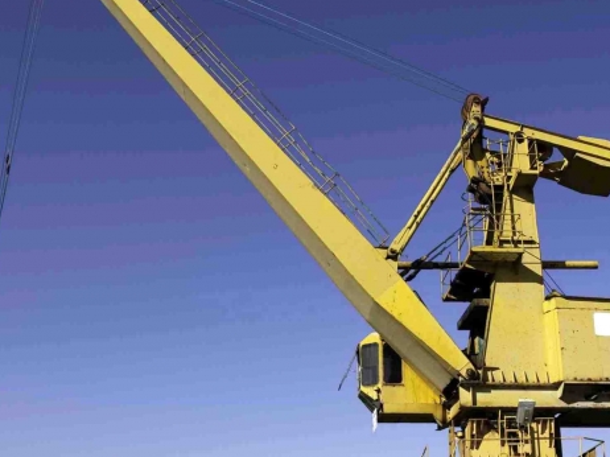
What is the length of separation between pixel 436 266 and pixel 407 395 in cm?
265

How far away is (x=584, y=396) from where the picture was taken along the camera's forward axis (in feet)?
51.2

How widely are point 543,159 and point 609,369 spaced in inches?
168

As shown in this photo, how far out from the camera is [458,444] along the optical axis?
51.1ft

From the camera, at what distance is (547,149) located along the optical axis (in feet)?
56.6

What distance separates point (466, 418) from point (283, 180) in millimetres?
5570

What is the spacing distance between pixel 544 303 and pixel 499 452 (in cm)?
290

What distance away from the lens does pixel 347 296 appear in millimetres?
15948

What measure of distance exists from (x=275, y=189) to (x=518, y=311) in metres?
5.01

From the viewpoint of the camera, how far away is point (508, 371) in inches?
615

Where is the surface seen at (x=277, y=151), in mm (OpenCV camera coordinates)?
(-561, -1477, 16519)

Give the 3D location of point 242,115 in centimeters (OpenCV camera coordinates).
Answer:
(-128, -223, 1694)

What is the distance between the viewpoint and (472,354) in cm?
1690

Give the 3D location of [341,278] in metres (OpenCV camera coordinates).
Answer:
(0.64, 0.93, 15.71)

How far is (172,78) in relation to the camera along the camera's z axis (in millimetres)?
17765

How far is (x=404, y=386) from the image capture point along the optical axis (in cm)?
1616

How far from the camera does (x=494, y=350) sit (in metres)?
15.7

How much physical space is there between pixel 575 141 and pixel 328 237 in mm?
5112
